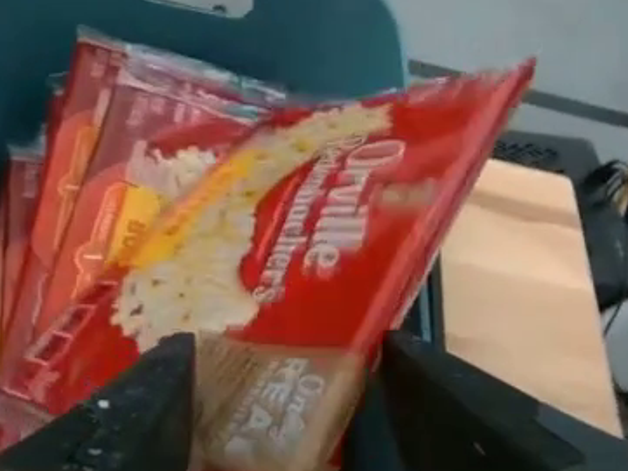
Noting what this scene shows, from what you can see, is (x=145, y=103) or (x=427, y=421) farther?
(x=145, y=103)

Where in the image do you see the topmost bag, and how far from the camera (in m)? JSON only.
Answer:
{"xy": [317, 238], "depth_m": 0.129}

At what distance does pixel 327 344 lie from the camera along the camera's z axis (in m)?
0.108

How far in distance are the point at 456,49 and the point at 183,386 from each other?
2012mm

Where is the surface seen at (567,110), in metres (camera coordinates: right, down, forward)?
(0.801, -0.399, 1.952)

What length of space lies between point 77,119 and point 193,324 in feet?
0.428

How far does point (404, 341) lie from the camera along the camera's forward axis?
0.101 metres

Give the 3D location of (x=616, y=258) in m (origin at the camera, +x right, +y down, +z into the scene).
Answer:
(0.411, 0.032, 0.840)

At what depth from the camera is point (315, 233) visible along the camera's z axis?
131mm

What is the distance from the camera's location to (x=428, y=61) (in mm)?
1863

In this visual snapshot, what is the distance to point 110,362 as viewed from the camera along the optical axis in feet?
0.475

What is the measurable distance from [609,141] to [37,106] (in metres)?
1.987

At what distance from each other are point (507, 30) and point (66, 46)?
207.4 cm

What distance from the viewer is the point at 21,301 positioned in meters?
0.184

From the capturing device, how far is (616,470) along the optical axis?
6.1 centimetres

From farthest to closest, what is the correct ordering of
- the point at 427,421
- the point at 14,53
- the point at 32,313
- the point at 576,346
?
1. the point at 576,346
2. the point at 14,53
3. the point at 32,313
4. the point at 427,421

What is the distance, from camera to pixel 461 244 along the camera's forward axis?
34.5cm

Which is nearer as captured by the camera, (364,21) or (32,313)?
(32,313)
